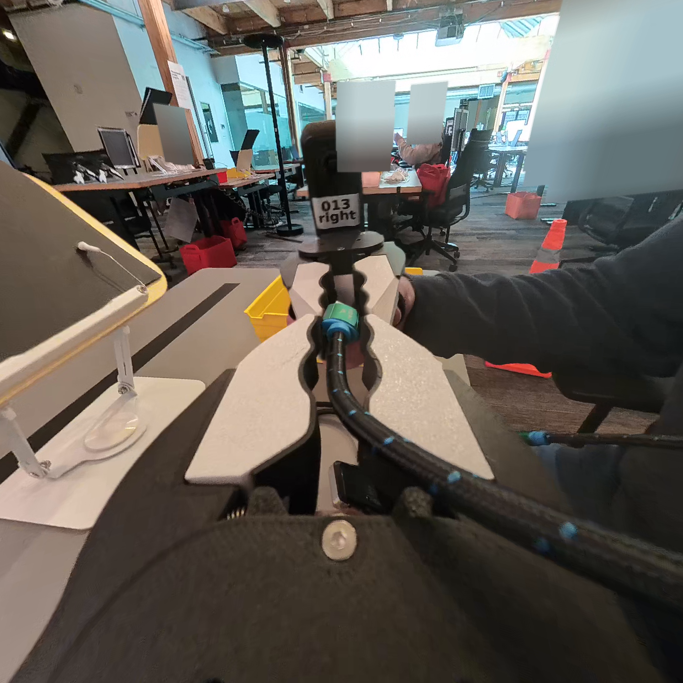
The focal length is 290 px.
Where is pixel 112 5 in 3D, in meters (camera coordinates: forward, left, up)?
(4.331, 3.460, 5.073)

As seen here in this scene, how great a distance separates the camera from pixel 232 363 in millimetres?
520

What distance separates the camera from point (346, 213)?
0.819 ft

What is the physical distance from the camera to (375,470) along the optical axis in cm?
7.3

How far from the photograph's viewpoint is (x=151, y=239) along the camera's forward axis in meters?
3.999

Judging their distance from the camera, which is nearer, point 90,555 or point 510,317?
point 90,555

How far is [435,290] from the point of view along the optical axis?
30.8cm

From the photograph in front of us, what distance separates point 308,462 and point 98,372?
2.043 ft

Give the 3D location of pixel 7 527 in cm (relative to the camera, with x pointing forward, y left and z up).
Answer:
(30.7, 35.8, -19.9)

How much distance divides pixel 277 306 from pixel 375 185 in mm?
1490

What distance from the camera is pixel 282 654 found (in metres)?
0.038

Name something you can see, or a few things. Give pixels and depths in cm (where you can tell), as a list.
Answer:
- yellow bin (266,314)
- white stand (111,425): 40.2 cm
- blue collar (342,329): 12.5 cm
- black braided HDMI cable (369,425)

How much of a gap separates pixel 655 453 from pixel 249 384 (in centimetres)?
35.4

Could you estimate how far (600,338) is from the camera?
31.7 centimetres

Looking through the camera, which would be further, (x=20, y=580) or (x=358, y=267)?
(x=20, y=580)

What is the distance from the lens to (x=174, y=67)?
3.455 metres

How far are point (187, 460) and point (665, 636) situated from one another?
34.0cm

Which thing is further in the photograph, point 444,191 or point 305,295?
point 444,191
